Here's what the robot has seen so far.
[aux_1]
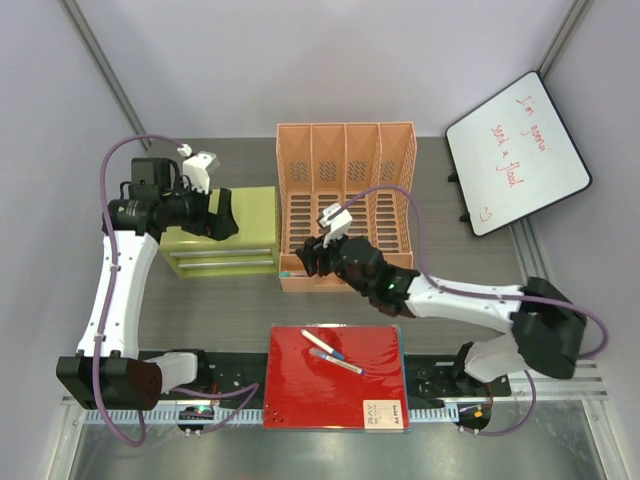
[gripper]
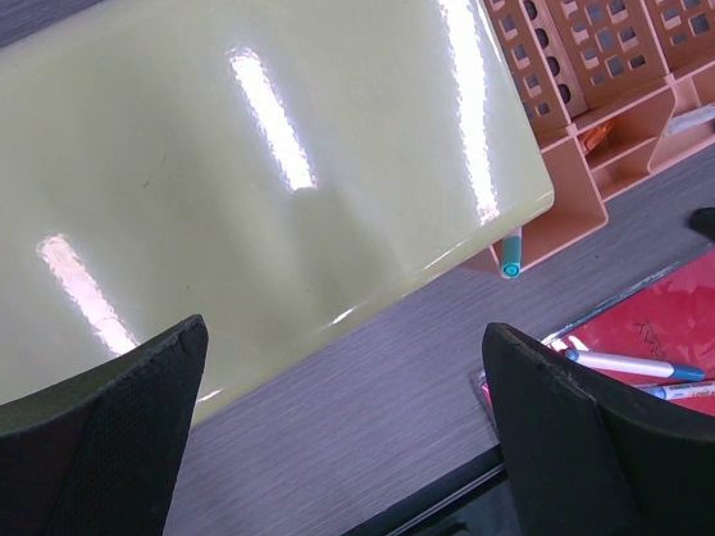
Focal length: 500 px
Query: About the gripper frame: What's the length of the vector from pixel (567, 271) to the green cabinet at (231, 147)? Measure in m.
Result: about 0.331 m
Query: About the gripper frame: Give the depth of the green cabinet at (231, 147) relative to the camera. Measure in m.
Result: about 0.178 m
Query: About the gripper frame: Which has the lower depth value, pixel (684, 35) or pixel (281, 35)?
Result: pixel (281, 35)
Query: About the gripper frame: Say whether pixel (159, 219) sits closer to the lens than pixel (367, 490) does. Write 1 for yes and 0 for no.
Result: 1
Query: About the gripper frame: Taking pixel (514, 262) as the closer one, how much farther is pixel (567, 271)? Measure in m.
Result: about 0.108 m
